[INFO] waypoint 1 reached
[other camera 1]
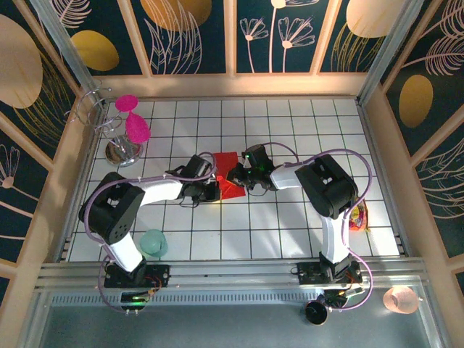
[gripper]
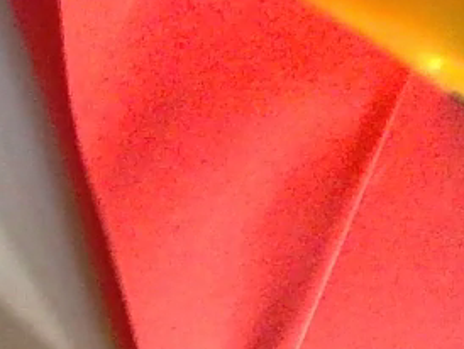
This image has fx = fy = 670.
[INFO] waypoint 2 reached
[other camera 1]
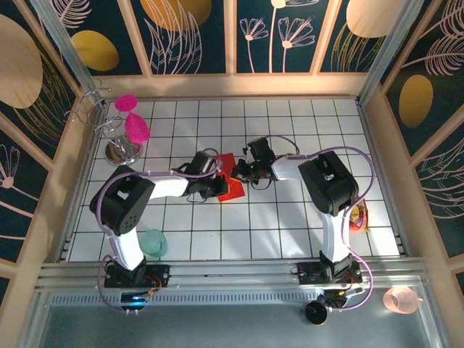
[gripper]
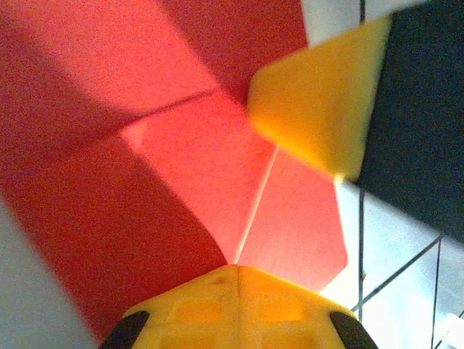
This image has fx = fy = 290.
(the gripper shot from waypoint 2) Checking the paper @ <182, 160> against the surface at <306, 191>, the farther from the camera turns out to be the surface at <306, 191>.
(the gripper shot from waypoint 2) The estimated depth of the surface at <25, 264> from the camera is 6.0 cm.
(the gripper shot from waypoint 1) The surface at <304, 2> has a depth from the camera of 9.3 cm.
